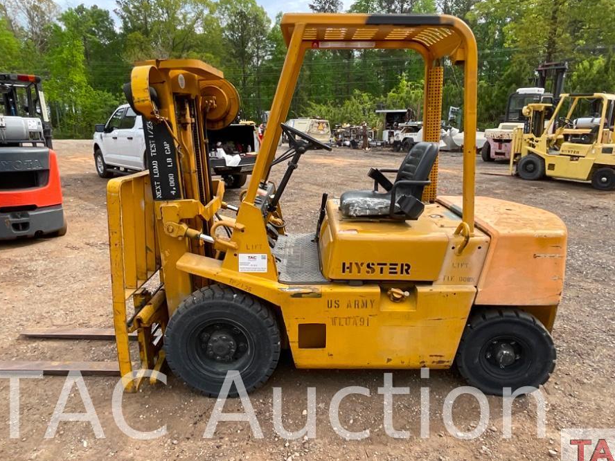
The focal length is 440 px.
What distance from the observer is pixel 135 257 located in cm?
327

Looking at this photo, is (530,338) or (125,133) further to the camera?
(125,133)

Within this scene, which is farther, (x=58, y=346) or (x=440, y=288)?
(x=58, y=346)

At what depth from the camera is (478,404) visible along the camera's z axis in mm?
3264

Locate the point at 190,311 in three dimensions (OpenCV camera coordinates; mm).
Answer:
(-839, 579, 3166)

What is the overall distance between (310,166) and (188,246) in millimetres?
14901

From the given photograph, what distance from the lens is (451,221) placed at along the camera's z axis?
3393 millimetres

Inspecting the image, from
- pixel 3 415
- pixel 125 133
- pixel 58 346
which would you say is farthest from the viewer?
pixel 125 133

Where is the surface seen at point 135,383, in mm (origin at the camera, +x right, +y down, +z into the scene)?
(-1292, 1151, 3310)

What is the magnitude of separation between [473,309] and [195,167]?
8.07 feet

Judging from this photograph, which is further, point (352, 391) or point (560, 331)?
point (560, 331)

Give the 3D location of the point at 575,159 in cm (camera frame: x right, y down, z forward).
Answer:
(777, -206, 1276)

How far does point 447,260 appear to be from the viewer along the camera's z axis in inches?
121

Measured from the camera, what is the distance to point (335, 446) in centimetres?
286

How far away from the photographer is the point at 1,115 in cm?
666

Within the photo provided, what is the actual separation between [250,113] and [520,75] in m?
27.6

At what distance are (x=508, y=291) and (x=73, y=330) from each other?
3.90m

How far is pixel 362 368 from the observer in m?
3.46

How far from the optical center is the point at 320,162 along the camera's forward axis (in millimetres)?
19789

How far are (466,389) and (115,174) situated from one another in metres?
13.4

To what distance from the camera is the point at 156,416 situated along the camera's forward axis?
3086mm

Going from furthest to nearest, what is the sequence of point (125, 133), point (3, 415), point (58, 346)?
point (125, 133)
point (58, 346)
point (3, 415)

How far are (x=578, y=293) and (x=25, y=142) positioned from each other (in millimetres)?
8206
